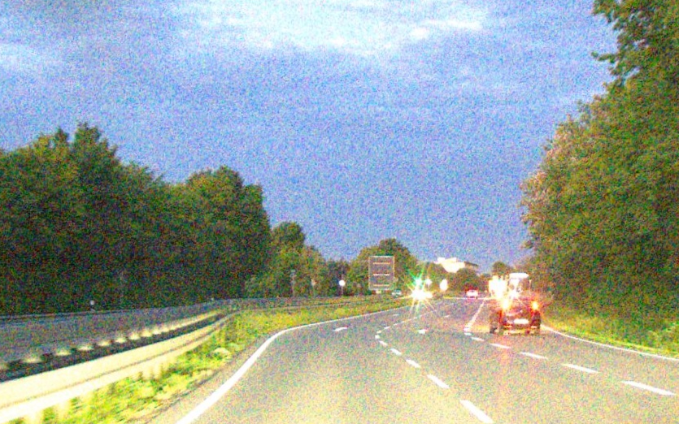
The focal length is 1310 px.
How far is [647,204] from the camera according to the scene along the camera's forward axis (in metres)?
43.1

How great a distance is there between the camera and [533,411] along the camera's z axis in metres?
18.2

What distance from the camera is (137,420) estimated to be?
15454 mm

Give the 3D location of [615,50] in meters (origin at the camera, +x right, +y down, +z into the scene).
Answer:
(9.86, -5.48, 47.11)

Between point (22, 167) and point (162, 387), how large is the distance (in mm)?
47707

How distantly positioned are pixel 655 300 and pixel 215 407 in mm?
45951

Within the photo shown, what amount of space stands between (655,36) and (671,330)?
1005cm

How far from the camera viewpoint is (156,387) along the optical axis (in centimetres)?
2050

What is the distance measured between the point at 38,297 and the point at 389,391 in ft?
173

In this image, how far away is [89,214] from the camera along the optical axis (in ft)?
246

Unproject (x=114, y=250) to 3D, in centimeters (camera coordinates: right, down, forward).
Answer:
(-1359, 222, 7929)

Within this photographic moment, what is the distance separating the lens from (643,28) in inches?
2020

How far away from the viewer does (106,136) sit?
77.5m

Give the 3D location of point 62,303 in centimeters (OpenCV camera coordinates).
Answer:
(-1520, 477, 7193)

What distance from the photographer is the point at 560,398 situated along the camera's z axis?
20728mm

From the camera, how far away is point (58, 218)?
70.3m

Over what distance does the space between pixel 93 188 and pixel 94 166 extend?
1.40m
